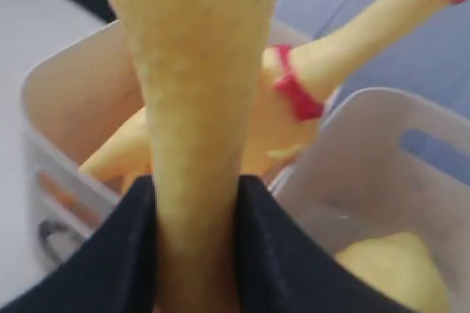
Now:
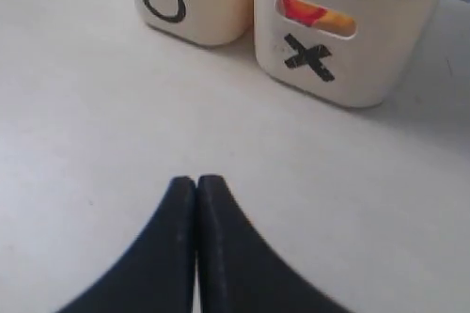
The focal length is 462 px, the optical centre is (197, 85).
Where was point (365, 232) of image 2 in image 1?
out of view
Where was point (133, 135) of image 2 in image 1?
out of view
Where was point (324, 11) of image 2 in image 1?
out of view
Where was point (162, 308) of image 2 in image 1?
on the gripper
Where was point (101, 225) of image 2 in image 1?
out of view
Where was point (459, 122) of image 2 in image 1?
out of view
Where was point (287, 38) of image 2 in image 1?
out of view
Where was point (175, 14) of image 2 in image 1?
hidden
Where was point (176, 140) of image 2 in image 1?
out of view
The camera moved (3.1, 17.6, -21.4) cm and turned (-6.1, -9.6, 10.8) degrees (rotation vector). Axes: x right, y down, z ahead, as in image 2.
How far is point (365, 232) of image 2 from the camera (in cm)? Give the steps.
Match in image 1: out of view, so can't triangulate
Depth: about 38.8 cm
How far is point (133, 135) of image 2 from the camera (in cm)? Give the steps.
Match in image 1: out of view, so can't triangulate
Depth: about 47.9 cm
